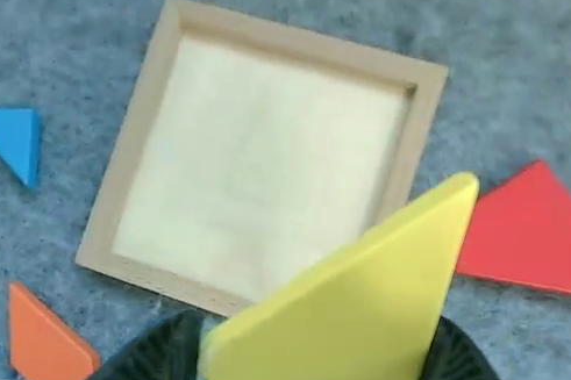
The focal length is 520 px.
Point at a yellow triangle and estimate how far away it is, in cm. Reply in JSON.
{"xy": [318, 364], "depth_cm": 11.0}
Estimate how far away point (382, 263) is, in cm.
10.0
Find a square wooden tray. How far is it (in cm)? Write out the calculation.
Position in the image: (271, 138)
Edge pixels: (213, 310), (309, 31)
Apparent span = sqrt((309 - 213)**2 + (310 - 31)**2) = 295 px
Real span ~ 12.1 cm
Distance = focal length * real span / apparent span = 520 * 12.1 / 295 = 21.3 cm
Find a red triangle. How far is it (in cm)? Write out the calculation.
Position in the image: (533, 237)
Edge pixels: (539, 289), (559, 180)
Apparent span = sqrt((559 - 539)**2 + (289 - 180)**2) = 111 px
Real span ~ 4.2 cm
Distance = focal length * real span / apparent span = 520 * 4.2 / 111 = 19.7 cm
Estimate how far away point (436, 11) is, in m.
0.220
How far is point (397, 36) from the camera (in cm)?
22.1
